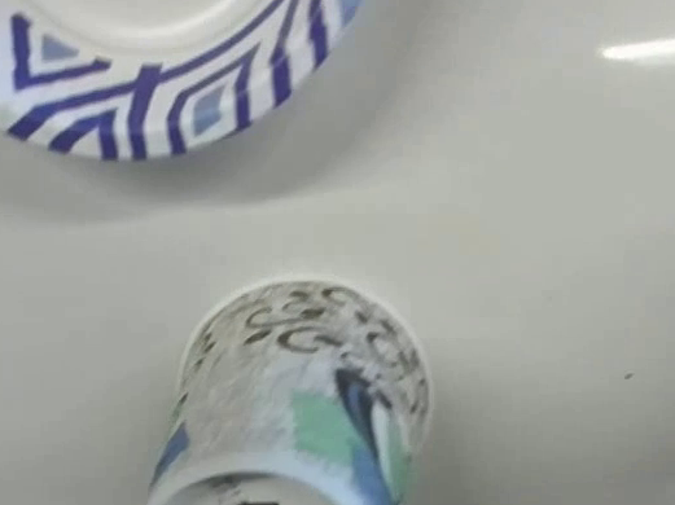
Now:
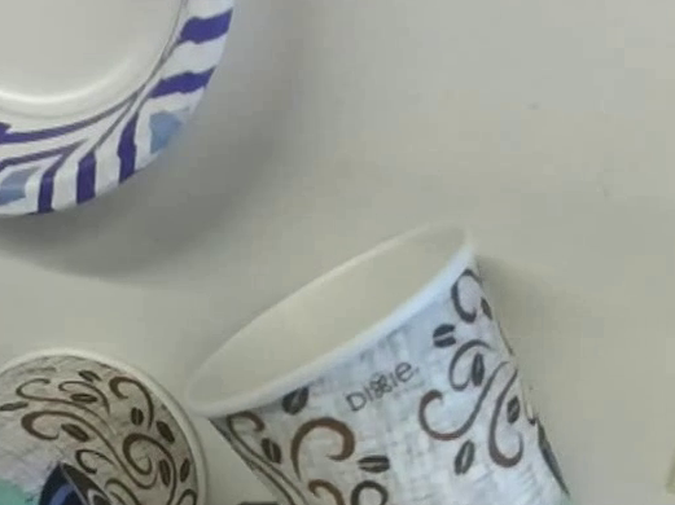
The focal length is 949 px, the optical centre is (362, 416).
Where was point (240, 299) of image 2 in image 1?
[428, 172]
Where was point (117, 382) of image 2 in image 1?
[328, 293]
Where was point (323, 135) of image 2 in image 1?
out of view
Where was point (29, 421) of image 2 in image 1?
[284, 341]
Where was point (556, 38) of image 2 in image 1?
out of view
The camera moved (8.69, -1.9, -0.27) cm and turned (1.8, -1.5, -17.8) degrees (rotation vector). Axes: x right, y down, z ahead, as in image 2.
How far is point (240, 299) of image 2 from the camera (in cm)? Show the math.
Same point in image 1: (428, 172)
Lens distortion: small
Without the rotation = (428, 172) rotated by (-1.8, 1.5, 17.8) degrees = (519, 238)
Shift in x = 519 - 240 = 279 px
Pixels from centre = 519 - 362 = 157 px
Depth = (focal length * move right - pixels from centre * move ahead) / shift = (949 * 8.69 - 157 * (-0.27)) / 279 = (8246.81 - (-42.39)) / 279 = 8289.2 / 279 = 29.7 cm
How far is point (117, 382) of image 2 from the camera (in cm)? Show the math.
Same point in image 1: (328, 293)
Lens distortion: small
Without the rotation = (328, 293) rotated by (-1.8, 1.5, 17.8) degrees = (387, 322)
Shift in x = 387 - 117 = 270 px
Pixels from centre = 387 - 362 = 25 px
Depth = (focal length * move right - pixels from centre * move ahead) / shift = (949 * 8.69 - 25 * (-0.27)) / 270 = (8246.81 - (-6.75)) / 270 = 8253.56 / 270 = 30.6 cm
